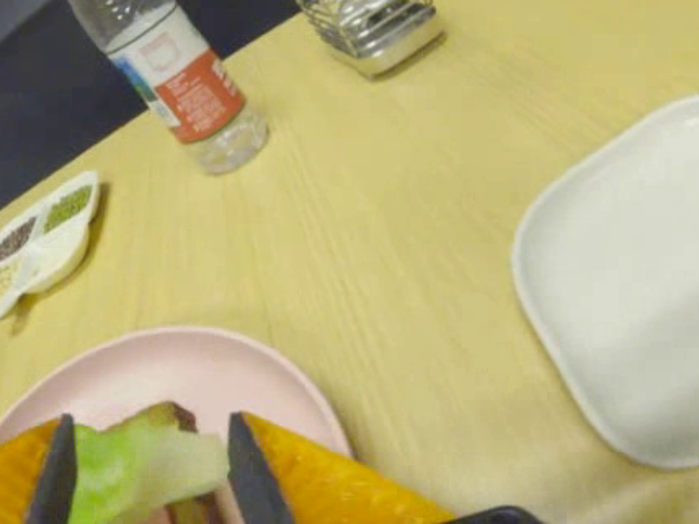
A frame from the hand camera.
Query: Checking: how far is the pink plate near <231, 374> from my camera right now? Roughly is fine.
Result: 22 cm.
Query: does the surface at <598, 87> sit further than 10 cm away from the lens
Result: Yes.
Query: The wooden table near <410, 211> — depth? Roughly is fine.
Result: 27 cm.
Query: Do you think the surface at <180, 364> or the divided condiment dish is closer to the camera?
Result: The surface at <180, 364>.
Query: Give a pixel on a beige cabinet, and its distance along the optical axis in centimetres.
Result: Not visible.
